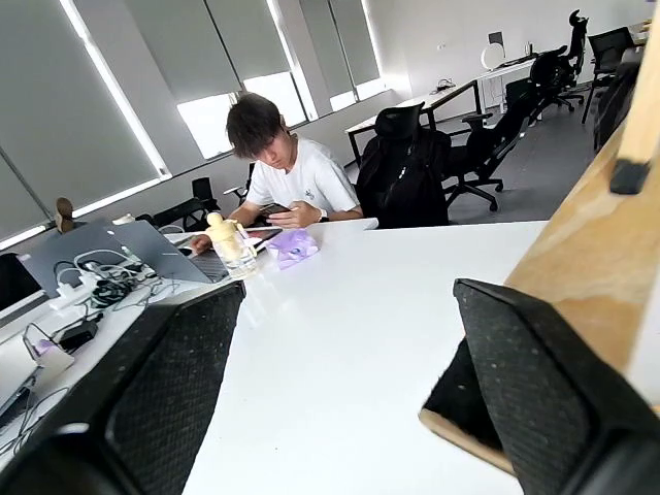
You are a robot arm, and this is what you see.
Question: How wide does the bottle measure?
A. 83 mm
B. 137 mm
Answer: A

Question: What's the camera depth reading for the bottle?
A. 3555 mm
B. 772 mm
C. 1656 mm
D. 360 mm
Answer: B

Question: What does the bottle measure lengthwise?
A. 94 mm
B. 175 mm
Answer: B

